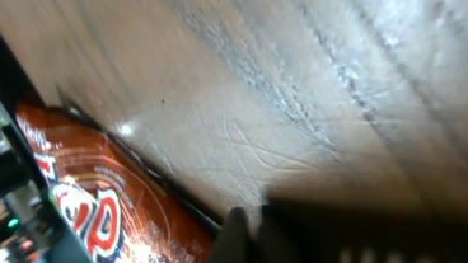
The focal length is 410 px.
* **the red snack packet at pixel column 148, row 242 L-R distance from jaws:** left 3.3 centimeters
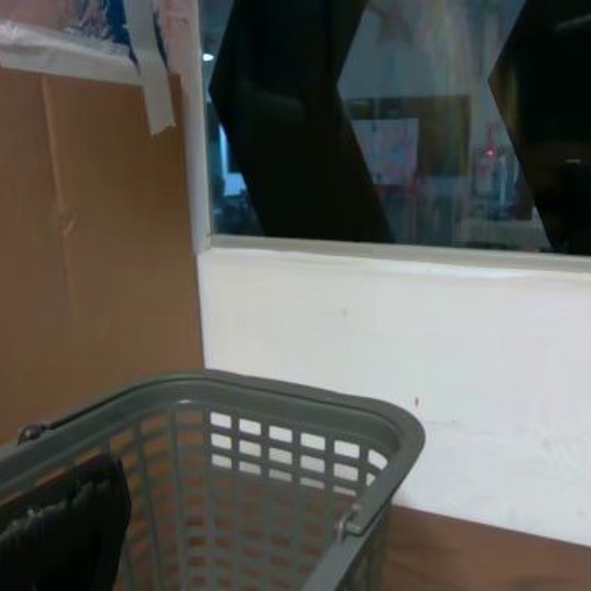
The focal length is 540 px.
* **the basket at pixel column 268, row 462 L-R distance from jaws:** left 10.4 centimeters
